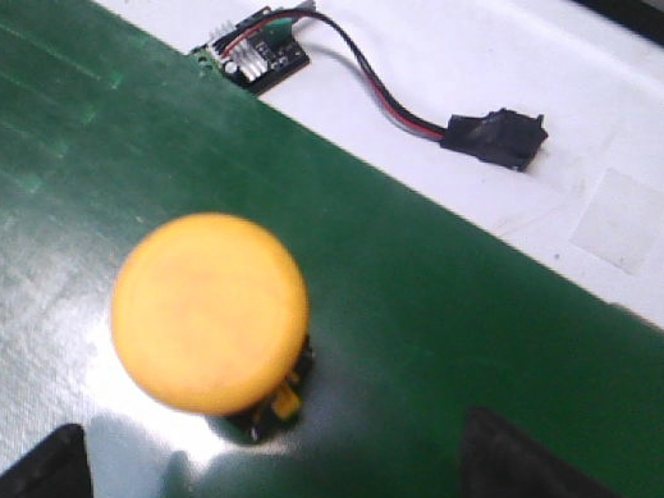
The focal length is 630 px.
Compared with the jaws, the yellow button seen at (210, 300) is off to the left.
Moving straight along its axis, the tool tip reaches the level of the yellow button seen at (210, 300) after 18 mm.
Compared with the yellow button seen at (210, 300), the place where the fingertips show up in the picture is lower.
